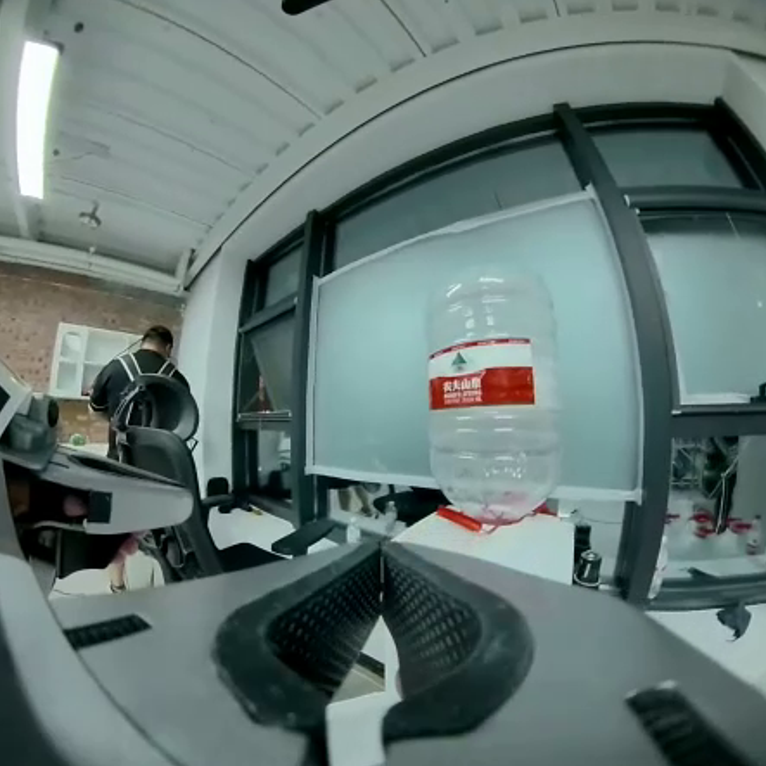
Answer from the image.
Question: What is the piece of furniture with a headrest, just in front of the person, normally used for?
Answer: It is used for sitting on, often at a desk.

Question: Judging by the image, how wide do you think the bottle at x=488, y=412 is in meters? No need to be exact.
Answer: Maybe 0.20 meters.

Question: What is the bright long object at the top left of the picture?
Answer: A ceiling light

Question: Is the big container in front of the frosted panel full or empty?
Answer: It looks empty.

